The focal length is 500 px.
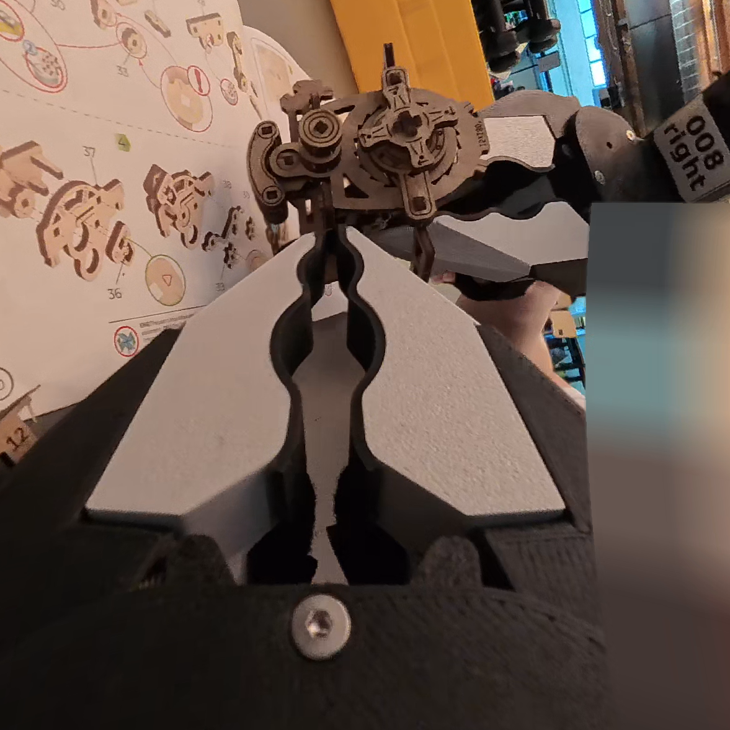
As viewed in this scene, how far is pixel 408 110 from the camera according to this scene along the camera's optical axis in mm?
135

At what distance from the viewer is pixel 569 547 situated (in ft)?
0.220

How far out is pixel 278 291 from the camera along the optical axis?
104 mm

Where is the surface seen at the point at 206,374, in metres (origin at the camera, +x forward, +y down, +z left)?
(0.086, 0.001, 0.028)

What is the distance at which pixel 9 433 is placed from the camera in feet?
0.288

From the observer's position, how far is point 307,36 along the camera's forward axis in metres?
0.289

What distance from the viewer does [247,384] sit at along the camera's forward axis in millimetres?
84

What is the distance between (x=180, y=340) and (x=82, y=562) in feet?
0.132

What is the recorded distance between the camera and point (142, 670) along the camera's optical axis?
0.170 ft

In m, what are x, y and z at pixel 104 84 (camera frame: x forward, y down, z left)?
(0.123, -0.078, 0.073)

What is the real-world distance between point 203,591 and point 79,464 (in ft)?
0.096

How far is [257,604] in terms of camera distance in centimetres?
5.6

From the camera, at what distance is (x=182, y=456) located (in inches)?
2.90

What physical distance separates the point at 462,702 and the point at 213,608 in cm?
2.5

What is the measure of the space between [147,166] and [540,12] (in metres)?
1.076

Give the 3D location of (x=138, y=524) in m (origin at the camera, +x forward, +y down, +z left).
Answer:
(0.067, 0.020, 0.030)
